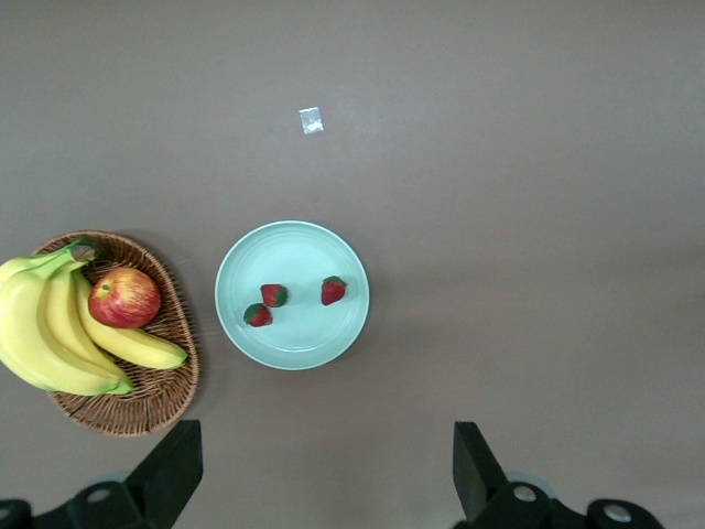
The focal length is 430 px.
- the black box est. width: Not visible.
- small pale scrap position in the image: (311, 120)
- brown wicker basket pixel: (166, 390)
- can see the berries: YES.
